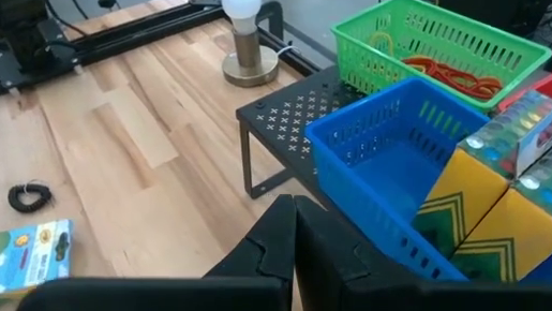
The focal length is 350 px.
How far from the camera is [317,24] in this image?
2.418 meters

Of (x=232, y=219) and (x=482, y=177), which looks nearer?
(x=482, y=177)

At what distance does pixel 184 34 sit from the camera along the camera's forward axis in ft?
2.266

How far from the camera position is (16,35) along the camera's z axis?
531 millimetres

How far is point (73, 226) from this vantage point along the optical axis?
0.399 metres

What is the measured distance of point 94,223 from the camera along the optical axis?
0.403 meters

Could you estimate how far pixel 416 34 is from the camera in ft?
1.199

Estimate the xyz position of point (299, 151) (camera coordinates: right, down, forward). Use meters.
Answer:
(0.019, -0.003, 0.292)

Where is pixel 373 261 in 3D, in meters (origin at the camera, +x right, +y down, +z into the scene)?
(0.018, 0.020, 0.066)

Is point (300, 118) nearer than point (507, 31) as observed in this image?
Yes

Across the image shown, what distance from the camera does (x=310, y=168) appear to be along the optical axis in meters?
0.280

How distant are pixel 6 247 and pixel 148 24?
50.2 cm

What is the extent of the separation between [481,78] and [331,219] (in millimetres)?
315

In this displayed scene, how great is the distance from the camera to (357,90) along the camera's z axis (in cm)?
34.5

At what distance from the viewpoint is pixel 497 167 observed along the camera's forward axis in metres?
0.150

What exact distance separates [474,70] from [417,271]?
0.764ft

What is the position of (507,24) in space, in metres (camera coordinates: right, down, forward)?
(1.277, -0.725, 1.924)

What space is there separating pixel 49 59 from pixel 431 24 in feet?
1.977

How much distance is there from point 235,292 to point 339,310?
0.035m

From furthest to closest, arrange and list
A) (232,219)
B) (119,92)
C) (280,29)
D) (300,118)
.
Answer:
(280,29) > (119,92) > (232,219) > (300,118)

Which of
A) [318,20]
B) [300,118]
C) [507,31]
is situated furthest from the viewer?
[318,20]

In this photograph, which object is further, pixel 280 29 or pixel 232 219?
pixel 280 29

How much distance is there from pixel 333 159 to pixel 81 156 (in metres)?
0.404
